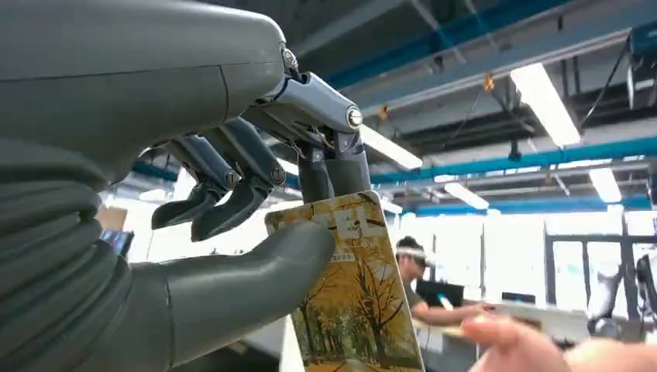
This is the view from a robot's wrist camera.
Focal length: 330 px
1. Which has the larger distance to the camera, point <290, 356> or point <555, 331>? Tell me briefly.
Point <555, 331> sits farther back.
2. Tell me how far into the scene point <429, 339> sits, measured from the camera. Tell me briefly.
223 centimetres.
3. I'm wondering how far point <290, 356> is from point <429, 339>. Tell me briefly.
It's about 207 centimetres.
